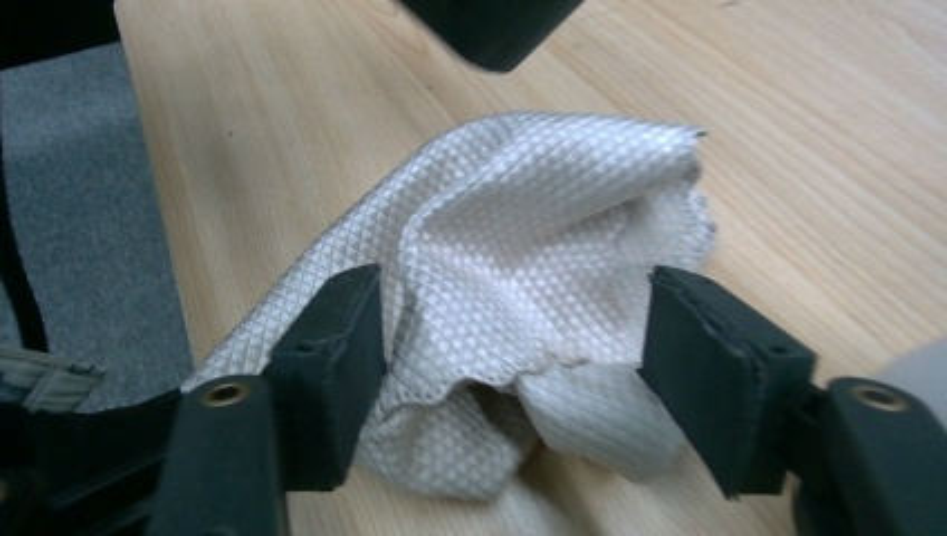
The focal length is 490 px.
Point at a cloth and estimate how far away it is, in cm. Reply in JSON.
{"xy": [525, 224], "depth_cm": 10.5}
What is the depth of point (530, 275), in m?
0.11
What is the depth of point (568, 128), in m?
0.12
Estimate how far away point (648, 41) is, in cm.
24.4
